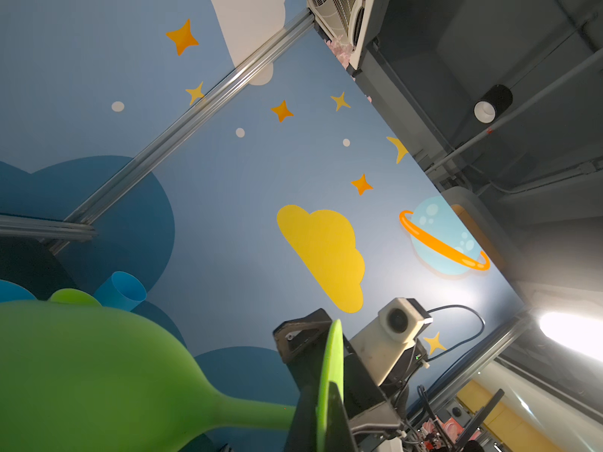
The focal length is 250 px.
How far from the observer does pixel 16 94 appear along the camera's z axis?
1.508 ft

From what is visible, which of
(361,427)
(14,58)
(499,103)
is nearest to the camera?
(361,427)

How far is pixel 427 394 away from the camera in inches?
26.67

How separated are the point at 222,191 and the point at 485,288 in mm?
820

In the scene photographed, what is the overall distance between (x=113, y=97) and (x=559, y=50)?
2.866m

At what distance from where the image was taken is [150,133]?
2.318ft

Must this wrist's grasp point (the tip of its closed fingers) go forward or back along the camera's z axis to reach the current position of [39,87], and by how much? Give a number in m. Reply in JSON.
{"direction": "forward", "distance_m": 0.383}

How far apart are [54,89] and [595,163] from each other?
2901 mm

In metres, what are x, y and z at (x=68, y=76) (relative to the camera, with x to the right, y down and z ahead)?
(-0.396, -0.236, 0.488)

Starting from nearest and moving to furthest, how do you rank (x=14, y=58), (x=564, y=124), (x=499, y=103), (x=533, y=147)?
1. (x=14, y=58)
2. (x=499, y=103)
3. (x=564, y=124)
4. (x=533, y=147)

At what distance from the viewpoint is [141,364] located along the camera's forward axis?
3.86 inches

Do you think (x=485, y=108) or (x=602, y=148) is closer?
(x=485, y=108)

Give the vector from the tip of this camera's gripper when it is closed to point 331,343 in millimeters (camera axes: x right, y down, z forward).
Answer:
(8, -14, 12)

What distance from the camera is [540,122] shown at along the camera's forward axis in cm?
225.5

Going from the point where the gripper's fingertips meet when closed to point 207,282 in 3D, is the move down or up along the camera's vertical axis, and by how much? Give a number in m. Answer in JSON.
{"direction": "down", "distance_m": 0.097}

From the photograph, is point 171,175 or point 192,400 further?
point 171,175

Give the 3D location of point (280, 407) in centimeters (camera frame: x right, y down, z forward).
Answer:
(-0.9, 7.5, 10.6)

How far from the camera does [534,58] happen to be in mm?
2083

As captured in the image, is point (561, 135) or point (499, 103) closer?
point (499, 103)

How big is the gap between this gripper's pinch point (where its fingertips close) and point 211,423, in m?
0.046

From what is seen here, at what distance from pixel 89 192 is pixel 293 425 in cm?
86.0

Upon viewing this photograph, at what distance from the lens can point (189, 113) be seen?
73.6 cm

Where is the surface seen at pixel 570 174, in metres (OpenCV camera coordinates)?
(2.137, -0.380, 1.940)

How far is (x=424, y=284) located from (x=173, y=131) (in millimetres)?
816

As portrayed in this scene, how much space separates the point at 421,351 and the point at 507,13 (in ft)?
9.572

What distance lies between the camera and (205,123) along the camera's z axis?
76.7 centimetres

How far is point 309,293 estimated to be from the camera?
730mm
